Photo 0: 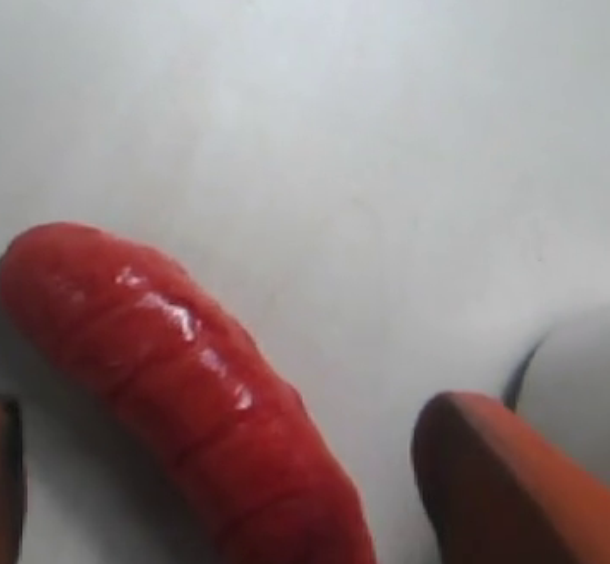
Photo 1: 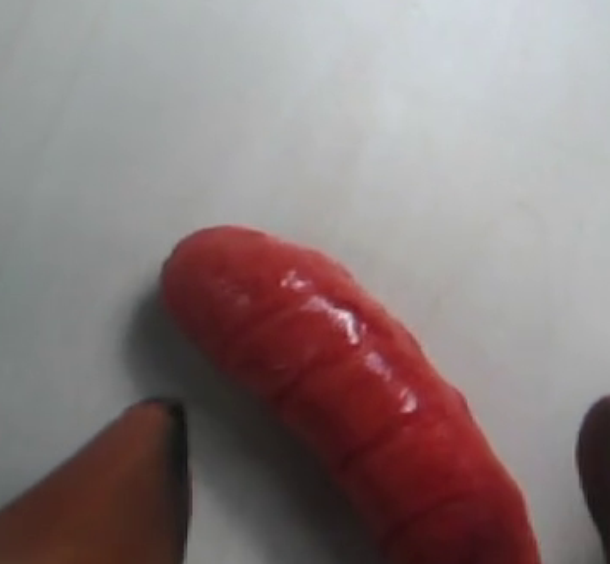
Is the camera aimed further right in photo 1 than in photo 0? no
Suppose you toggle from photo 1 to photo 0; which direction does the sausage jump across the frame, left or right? left
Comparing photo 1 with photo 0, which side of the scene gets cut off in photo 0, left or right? left
